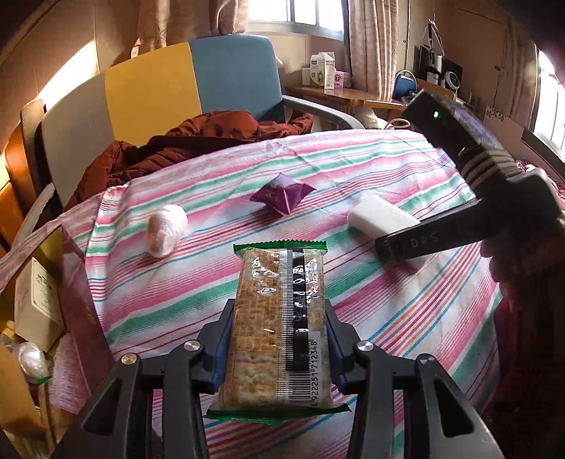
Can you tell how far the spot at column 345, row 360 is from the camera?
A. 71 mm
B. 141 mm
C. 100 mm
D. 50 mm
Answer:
A
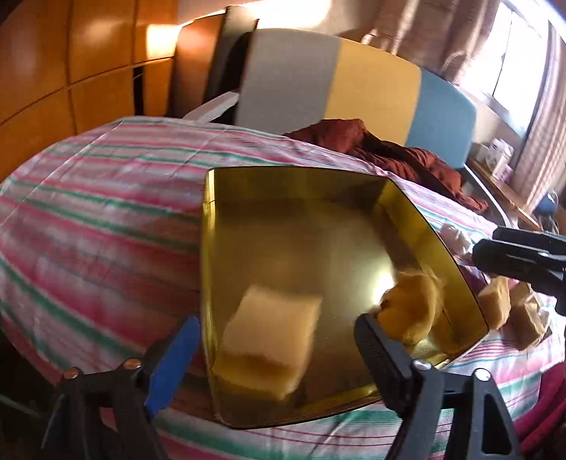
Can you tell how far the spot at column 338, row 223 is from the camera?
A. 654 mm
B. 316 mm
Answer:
B
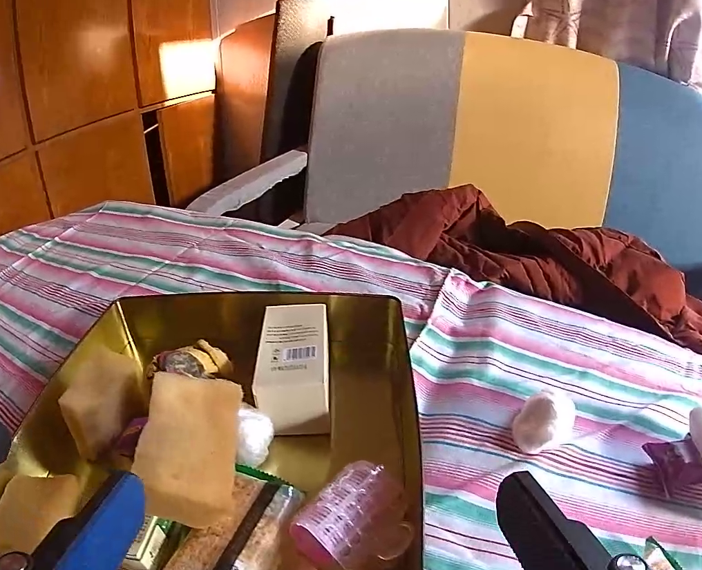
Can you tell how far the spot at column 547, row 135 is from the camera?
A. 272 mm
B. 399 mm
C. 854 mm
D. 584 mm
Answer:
C
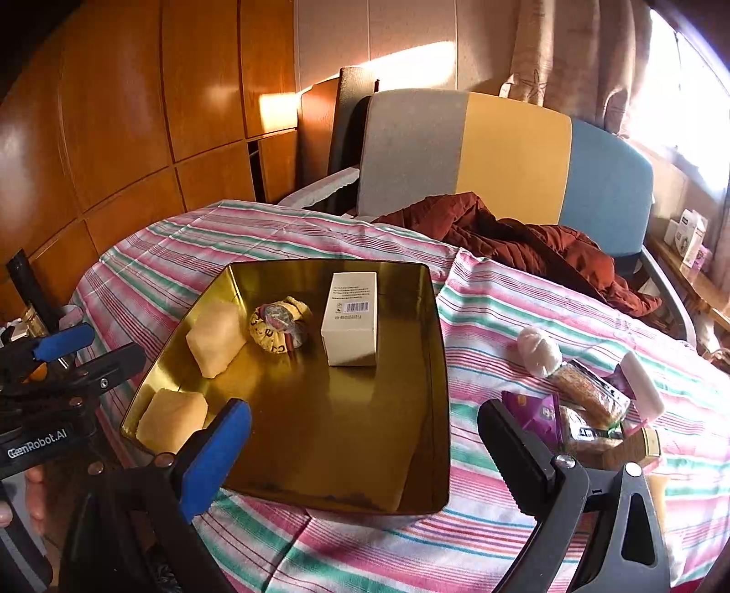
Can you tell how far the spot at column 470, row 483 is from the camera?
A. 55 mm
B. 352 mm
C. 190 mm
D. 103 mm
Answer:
C
